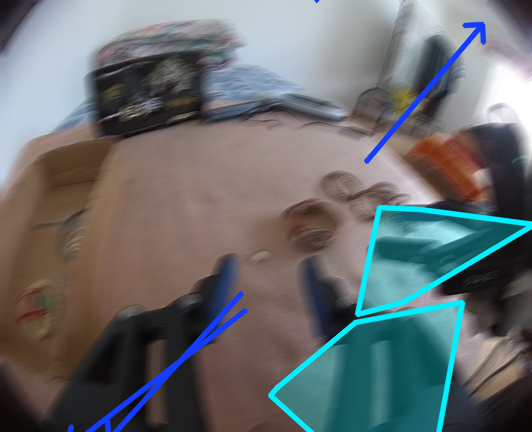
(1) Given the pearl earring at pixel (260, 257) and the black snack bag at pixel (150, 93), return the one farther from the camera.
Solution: black snack bag
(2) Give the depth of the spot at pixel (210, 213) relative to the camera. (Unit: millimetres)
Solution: 221
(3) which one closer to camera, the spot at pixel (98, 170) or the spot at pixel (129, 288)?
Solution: spot at pixel (129, 288)
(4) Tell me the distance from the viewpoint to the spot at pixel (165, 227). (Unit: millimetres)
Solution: 197
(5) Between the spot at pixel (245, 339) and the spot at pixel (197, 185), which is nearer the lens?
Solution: spot at pixel (245, 339)
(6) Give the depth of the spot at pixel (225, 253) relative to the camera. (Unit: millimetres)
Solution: 190
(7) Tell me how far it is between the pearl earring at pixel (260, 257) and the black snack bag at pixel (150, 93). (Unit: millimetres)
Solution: 357
